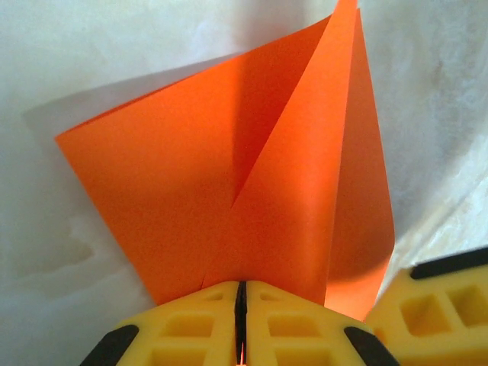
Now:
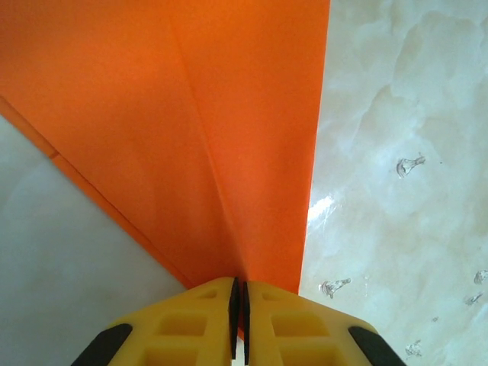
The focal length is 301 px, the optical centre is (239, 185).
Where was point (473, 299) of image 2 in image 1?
out of view
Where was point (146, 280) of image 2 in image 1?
out of view
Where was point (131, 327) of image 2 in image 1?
on the gripper
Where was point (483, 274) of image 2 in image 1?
out of view
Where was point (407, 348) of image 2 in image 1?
out of view
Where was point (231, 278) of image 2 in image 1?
on the gripper
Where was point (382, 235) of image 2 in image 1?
out of view
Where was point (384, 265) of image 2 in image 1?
out of view
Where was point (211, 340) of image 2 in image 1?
on the gripper
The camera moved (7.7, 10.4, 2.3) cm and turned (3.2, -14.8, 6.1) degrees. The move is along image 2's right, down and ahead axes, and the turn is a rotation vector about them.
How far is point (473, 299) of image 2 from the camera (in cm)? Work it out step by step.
Match in image 1: out of view, so can't triangulate
Depth ≈ 13.6 cm
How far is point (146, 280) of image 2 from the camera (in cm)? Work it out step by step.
Match in image 1: out of view, so can't triangulate
Depth ≈ 8.5 cm
